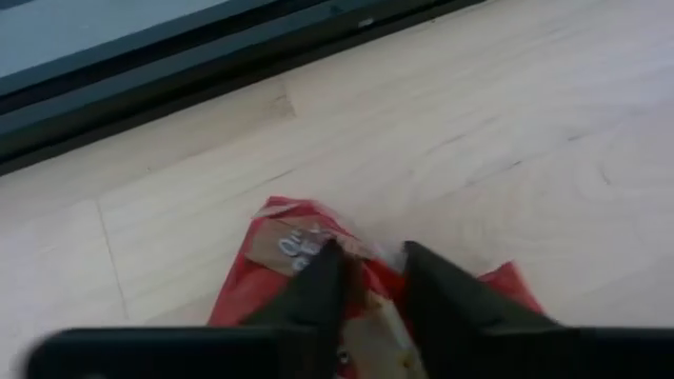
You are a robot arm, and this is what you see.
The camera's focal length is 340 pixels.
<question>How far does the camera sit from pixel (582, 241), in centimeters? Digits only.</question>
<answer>10.2</answer>
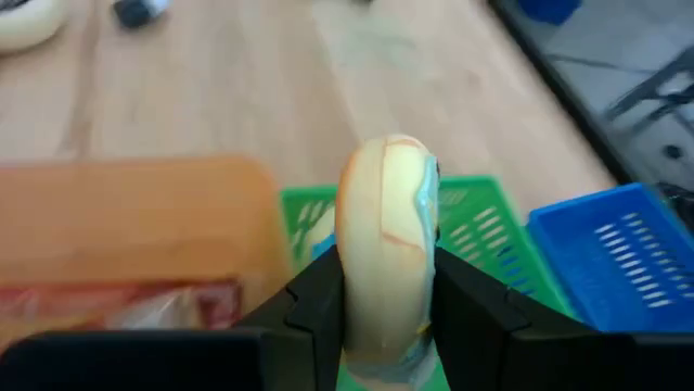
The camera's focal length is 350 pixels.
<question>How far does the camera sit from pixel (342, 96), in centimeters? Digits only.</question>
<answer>31.7</answer>
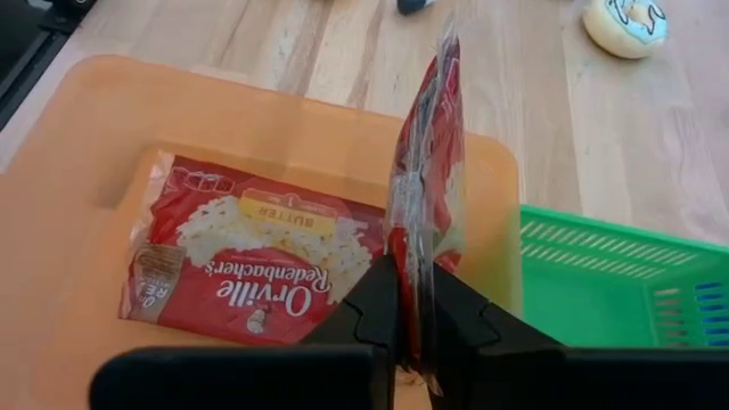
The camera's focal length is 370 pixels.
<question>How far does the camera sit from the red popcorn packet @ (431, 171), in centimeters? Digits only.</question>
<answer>9.0</answer>
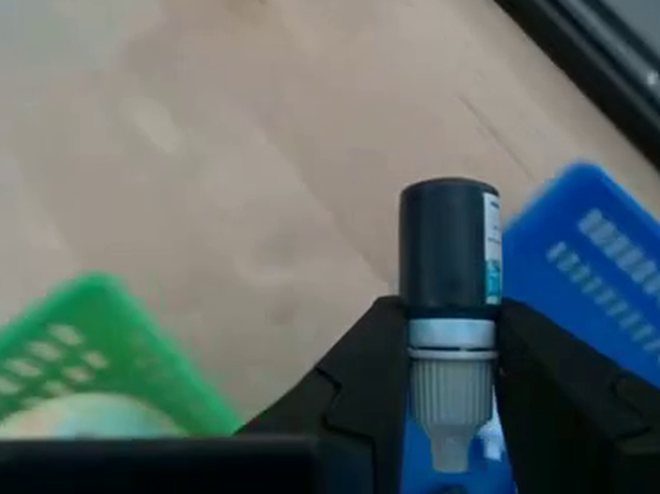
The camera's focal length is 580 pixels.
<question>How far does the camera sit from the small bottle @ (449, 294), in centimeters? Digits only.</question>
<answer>9.5</answer>
